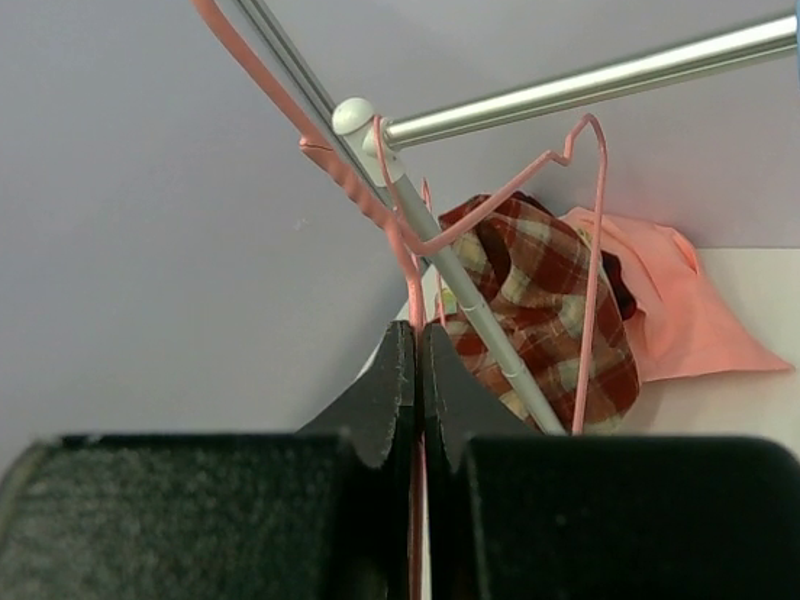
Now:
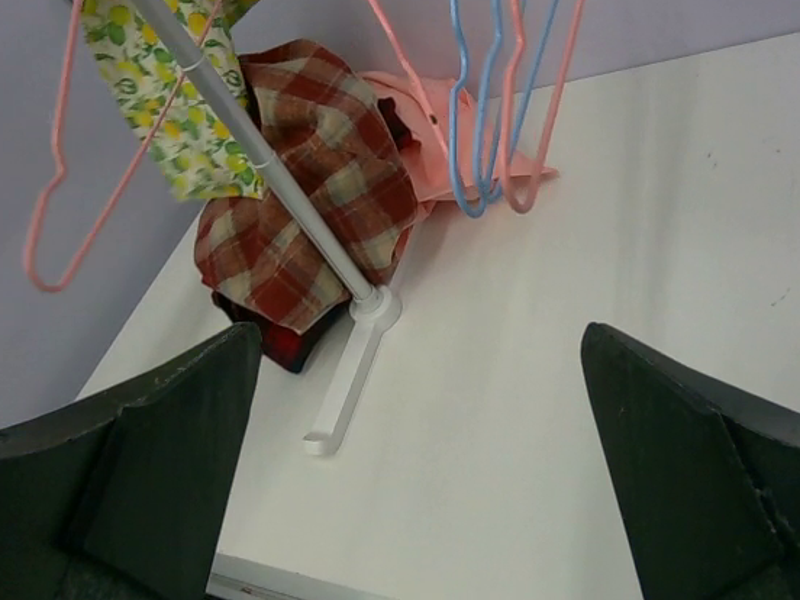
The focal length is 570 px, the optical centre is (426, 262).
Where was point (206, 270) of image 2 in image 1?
hidden
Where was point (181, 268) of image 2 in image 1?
hidden
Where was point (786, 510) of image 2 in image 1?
on the gripper
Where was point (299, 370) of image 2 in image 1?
hidden
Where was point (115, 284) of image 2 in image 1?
[330, 364]
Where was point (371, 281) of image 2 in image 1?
hidden
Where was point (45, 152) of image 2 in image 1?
[292, 250]
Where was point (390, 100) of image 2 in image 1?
[616, 260]
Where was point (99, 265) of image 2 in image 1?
[320, 348]
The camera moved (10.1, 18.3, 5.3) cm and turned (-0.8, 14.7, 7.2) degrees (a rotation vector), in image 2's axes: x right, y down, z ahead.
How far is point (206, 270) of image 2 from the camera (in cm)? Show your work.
Match in image 1: hidden, so can't triangulate
Estimated depth ~ 66.9 cm
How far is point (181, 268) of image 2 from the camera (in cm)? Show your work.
Match in image 1: hidden, so can't triangulate
Estimated depth ~ 96.9 cm
